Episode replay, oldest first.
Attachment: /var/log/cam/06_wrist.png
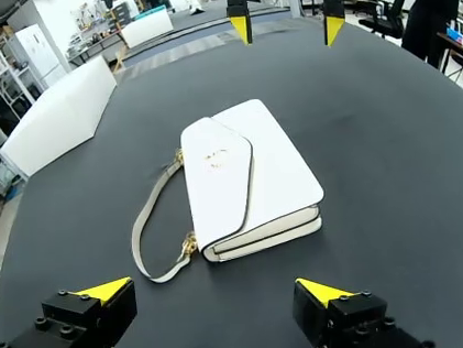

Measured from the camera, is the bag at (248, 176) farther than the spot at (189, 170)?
No.

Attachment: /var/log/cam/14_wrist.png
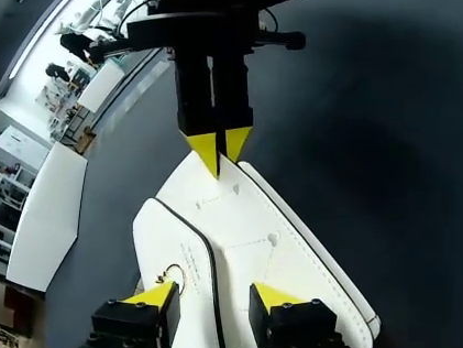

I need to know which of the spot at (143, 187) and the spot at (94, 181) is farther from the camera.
spot at (94, 181)

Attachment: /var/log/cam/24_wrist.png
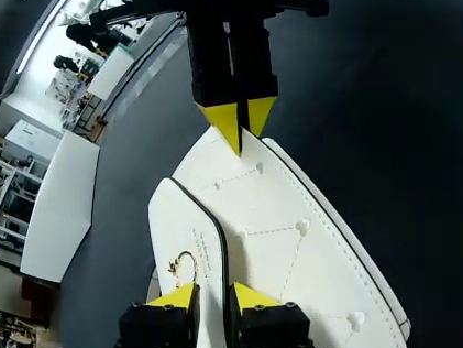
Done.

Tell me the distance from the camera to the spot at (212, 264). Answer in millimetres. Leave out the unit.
129

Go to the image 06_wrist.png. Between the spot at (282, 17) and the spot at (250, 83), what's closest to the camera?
spot at (250, 83)

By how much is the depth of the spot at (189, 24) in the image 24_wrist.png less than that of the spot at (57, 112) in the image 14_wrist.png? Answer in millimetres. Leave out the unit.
4094

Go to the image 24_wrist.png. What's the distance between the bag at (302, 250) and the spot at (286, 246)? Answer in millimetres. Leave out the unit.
10

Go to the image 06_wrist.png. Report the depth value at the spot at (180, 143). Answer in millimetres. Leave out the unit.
416

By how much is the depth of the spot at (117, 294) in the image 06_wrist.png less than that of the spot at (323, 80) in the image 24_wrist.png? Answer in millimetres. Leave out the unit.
130

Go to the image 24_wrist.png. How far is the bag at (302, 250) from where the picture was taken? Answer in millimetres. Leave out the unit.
104

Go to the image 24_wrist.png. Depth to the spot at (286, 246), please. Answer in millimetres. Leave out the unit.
111

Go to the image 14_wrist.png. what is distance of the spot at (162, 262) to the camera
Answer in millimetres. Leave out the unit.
169

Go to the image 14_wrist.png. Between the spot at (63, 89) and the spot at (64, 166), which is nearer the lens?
spot at (64, 166)

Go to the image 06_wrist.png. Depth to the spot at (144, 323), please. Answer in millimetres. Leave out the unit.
216

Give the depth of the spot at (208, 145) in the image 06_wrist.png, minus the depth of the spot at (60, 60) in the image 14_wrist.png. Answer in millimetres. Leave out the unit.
-3320

